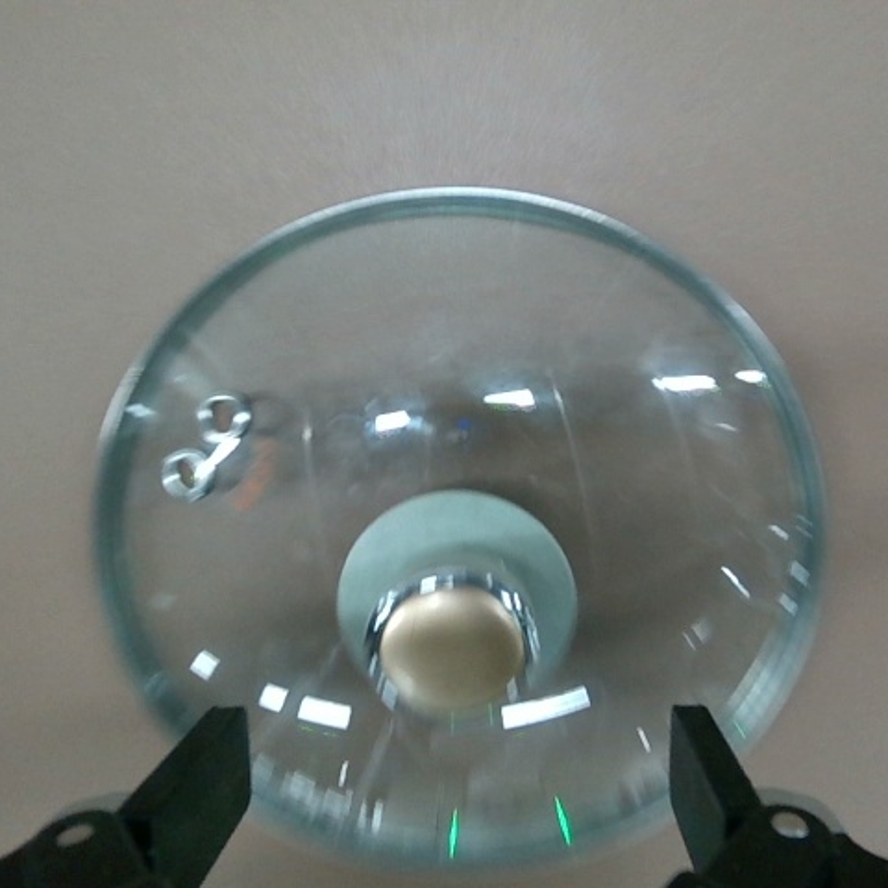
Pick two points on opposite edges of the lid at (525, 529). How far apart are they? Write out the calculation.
True span ≈ 24.0 cm
Opposite edges: (93, 529), (824, 529)
Span in the image = 824 - 93 = 731 px
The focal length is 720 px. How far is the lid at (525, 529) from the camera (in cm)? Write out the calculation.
Depth = focal length × true span / span in the image = 720 × 24.0 / 731 = 23.6 cm
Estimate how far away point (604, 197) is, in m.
0.21
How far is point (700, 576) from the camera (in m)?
0.24
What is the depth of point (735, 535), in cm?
23.8
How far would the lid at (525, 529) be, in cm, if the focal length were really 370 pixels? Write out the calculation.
Depth = focal length × true span / span in the image = 370 × 24.0 / 731 = 12.1 cm
